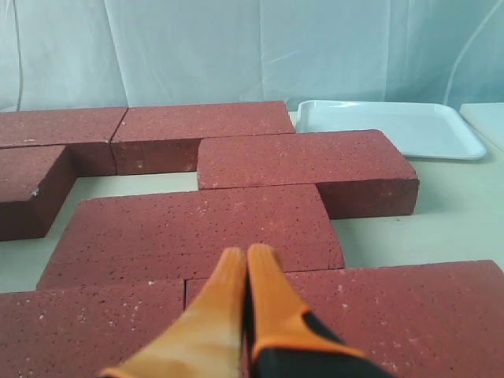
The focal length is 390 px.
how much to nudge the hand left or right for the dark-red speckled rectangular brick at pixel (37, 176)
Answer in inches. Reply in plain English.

The TCP must translate sideways to align with the dark-red speckled rectangular brick at pixel (37, 176), by 9.0 inches left.

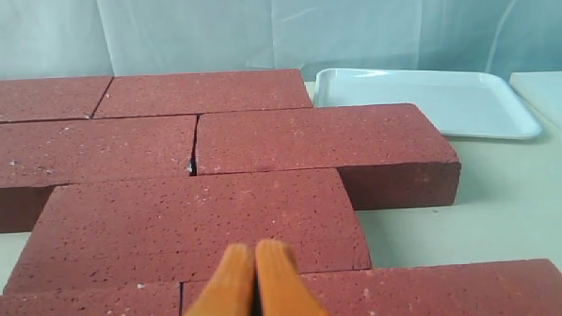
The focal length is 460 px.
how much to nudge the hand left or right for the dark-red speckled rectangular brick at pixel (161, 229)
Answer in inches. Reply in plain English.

The TCP must translate sideways to align with the dark-red speckled rectangular brick at pixel (161, 229), by 2.7 inches left.

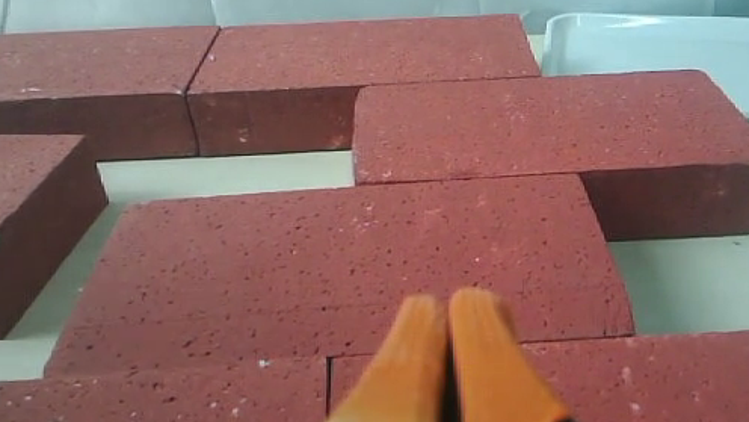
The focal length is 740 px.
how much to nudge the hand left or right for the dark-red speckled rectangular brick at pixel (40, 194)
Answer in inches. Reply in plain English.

The TCP must translate sideways to align with the dark-red speckled rectangular brick at pixel (40, 194), by 8.7 inches left.

